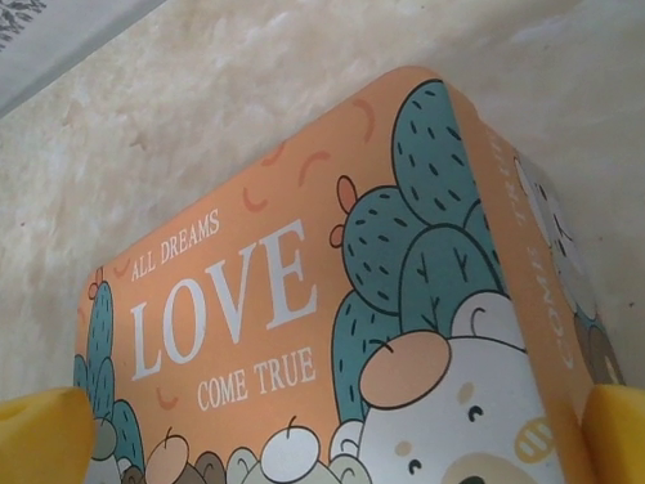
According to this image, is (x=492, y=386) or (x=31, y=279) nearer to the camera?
(x=492, y=386)

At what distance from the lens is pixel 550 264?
0.118m

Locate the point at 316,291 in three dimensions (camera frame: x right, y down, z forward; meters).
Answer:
(-0.001, 0.012, 0.121)

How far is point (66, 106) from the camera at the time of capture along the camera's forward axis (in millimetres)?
488

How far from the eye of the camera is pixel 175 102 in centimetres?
33.9

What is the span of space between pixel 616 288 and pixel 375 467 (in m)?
0.090

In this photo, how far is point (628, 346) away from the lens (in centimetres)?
13.8

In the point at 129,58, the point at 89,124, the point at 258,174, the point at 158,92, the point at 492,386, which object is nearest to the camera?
the point at 492,386

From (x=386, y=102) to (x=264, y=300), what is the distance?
0.059m

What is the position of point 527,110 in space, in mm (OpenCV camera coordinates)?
(70, -45, 170)

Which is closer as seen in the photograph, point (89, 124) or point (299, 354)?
point (299, 354)

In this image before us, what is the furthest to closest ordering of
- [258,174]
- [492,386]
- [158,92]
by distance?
[158,92]
[258,174]
[492,386]

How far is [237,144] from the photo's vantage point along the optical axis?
281 mm

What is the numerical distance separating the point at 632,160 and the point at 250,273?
0.380ft

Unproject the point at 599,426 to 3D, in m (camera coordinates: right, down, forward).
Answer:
(0.049, 0.033, 0.089)

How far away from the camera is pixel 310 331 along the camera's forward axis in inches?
4.73

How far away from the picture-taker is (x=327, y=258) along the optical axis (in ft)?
0.395

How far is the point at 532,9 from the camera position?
0.175 meters

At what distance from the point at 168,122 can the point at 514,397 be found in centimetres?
30.8

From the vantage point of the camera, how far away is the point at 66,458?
88mm

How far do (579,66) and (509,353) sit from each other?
0.117 metres

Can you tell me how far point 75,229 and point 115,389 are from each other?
0.277m

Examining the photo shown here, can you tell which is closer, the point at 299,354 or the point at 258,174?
the point at 299,354
